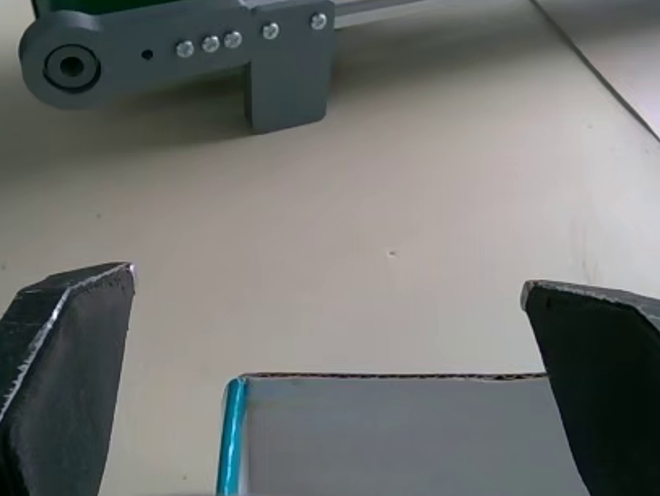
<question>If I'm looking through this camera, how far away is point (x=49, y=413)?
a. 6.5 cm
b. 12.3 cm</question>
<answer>a</answer>
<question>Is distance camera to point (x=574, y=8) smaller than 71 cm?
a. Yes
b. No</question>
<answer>a</answer>
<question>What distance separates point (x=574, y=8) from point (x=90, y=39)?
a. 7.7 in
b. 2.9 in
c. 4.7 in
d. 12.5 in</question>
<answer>d</answer>
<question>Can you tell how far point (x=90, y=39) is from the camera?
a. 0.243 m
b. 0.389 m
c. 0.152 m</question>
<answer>a</answer>
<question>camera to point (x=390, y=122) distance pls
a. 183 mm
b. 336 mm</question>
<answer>b</answer>
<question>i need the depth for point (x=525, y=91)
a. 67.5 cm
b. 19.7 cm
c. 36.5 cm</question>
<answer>c</answer>
